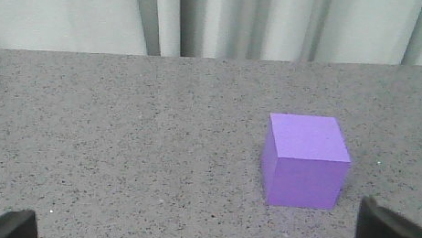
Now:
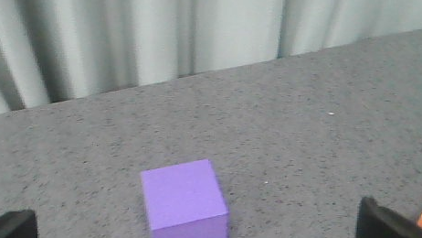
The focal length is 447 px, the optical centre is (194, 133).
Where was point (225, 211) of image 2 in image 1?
[347, 160]
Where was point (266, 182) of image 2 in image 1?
[379, 162]
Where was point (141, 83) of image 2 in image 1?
[265, 58]
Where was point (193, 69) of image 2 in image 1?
[313, 57]
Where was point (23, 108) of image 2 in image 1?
[159, 55]
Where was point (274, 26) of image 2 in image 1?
[407, 31]
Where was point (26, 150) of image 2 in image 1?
[159, 86]
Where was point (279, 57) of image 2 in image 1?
[403, 64]
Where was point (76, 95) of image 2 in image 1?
[204, 56]
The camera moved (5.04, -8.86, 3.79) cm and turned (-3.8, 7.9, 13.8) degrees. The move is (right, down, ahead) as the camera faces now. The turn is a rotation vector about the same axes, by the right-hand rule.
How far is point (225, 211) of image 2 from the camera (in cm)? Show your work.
Match in image 1: (347, 160)
Lens distortion: small
Corrected for the turn = (347, 160) rotated by (3.8, -7.9, -13.8) degrees = (280, 101)
Parallax in y = 101 - 211 = -110 px
Pixels from centre = 101 - 133 = -32 px
Depth = (focal length * move down - pixels from centre * move ahead) / parallax = (447 * (-8.86) - (-32) * 3.79) / (-110) = (-3960.42 - (-121.28)) / (-110) = -3839.14 / (-110) = 34.9 cm
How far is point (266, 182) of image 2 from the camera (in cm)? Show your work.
Match in image 1: (379, 162)
Lens distortion: small
Corrected for the turn = (379, 162) rotated by (3.8, -7.9, -13.8) degrees = (309, 96)
Parallax in y = 96 - 182 = -86 px
Pixels from centre = 96 - 133 = -37 px
Depth = (focal length * move down - pixels from centre * move ahead) / parallax = (447 * (-8.86) - (-37) * 3.79) / (-86) = (-3960.42 - (-140.23)) / (-86) = -3820.19 / (-86) = 44.4 cm
